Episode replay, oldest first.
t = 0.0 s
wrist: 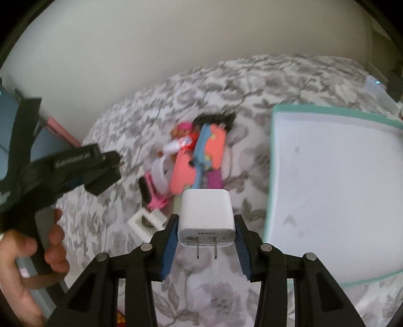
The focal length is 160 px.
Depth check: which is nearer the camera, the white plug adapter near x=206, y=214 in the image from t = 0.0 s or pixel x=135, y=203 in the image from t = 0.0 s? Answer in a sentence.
That would be the white plug adapter near x=206, y=214 in the image from t = 0.0 s.

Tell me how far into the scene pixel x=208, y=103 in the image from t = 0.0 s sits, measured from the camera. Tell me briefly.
Roughly 0.310 metres from the viewpoint.

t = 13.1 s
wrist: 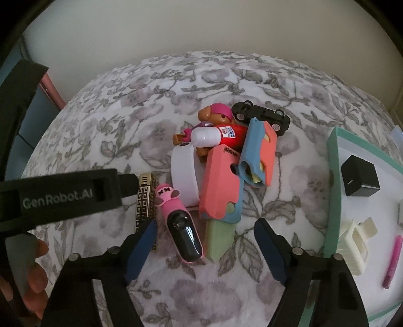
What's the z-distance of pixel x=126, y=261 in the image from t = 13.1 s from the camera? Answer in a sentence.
Its depth is about 0.062 metres.

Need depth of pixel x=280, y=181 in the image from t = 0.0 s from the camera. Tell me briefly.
Roughly 0.178 metres from the viewpoint.

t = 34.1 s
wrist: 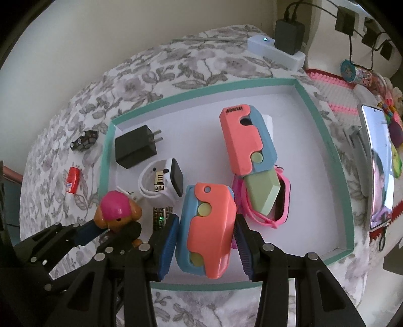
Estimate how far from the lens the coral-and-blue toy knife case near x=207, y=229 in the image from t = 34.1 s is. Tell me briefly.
Approximately 0.103 metres.

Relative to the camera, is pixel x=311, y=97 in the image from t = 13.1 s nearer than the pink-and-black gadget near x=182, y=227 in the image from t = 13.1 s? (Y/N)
N.

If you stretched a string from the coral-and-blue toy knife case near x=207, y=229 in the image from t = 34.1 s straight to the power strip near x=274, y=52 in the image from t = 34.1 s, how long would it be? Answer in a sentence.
I'd say 0.310 metres.

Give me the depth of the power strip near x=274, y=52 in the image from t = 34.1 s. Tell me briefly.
Around 0.195 metres.

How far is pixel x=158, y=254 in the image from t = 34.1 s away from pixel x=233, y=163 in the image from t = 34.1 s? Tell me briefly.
Somewhere around 0.092 metres.

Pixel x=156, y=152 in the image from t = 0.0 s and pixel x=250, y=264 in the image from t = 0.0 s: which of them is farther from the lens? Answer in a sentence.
The farther one is pixel x=156, y=152 in the image from t = 0.0 s.

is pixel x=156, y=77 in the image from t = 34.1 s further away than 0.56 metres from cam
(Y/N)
N.

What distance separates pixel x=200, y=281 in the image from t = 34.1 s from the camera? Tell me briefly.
Approximately 0.146 metres.

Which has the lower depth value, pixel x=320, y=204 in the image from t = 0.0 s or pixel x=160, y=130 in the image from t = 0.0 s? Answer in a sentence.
The nearer one is pixel x=320, y=204 in the image from t = 0.0 s.

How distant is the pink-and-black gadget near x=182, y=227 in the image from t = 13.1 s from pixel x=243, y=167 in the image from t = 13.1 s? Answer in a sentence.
The distance is about 0.078 metres.

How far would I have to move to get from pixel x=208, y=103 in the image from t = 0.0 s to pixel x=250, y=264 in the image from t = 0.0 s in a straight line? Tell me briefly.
Estimated: 0.318 metres.

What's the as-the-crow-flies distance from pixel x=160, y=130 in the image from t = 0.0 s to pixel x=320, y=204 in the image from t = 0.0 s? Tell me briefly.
Somewhere around 0.338 metres.

